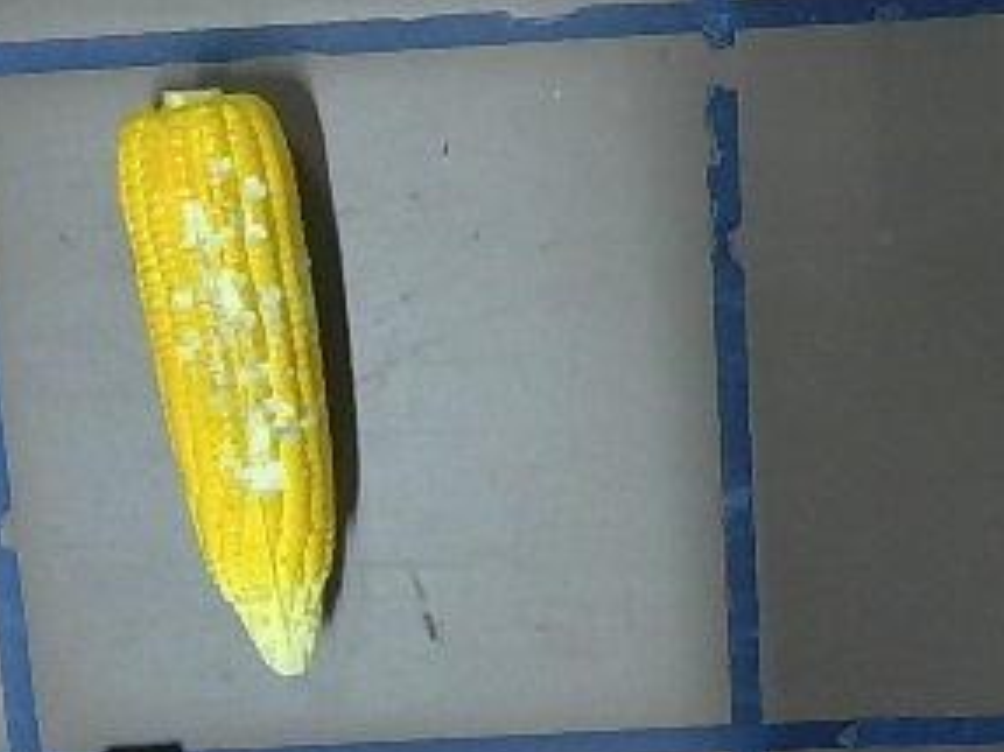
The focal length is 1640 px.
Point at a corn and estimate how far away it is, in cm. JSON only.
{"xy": [204, 173], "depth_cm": 46.1}
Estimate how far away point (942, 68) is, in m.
0.494
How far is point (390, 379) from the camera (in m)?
0.518
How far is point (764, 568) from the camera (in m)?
0.527
